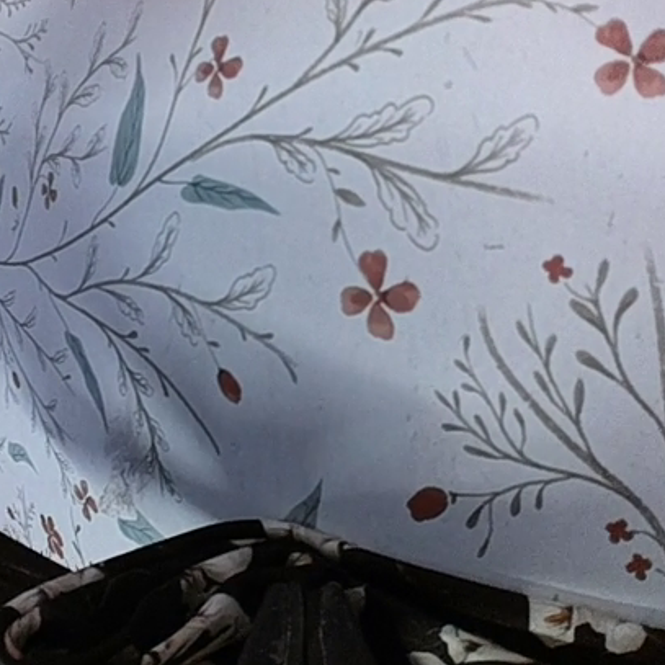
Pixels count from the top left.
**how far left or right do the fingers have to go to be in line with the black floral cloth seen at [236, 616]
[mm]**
Close to 12 millimeters to the left.

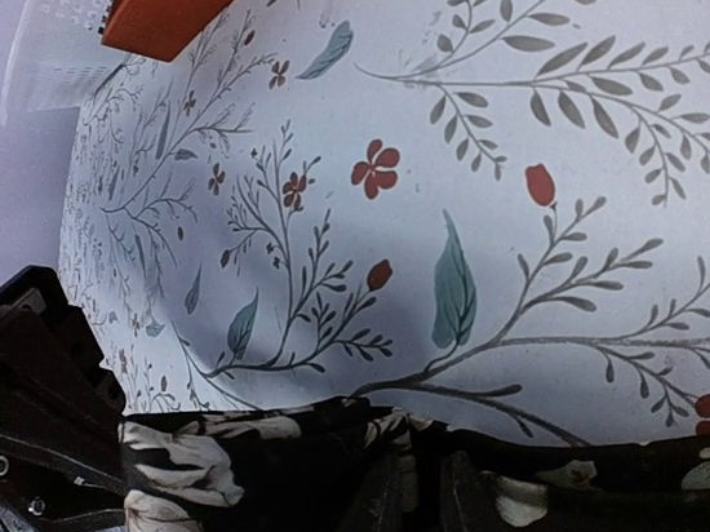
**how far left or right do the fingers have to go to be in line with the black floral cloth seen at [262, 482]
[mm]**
Close to 31 millimeters to the left.

